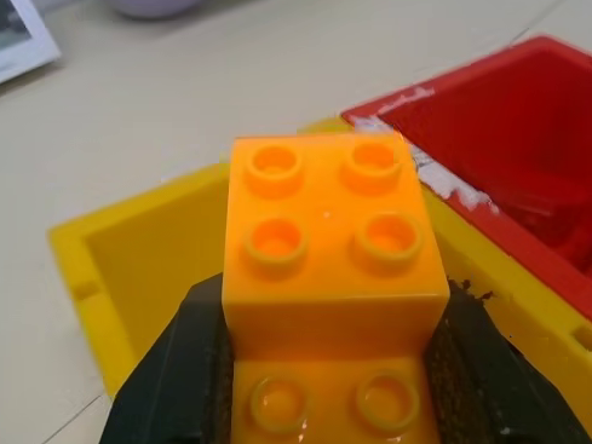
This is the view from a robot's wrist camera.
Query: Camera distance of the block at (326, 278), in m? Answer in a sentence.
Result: The camera is 0.073 m from the block at (326, 278).
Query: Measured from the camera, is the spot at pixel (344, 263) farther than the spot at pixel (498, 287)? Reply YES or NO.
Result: NO.
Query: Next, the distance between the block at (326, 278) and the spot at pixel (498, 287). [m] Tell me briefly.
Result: Just about 0.087 m.
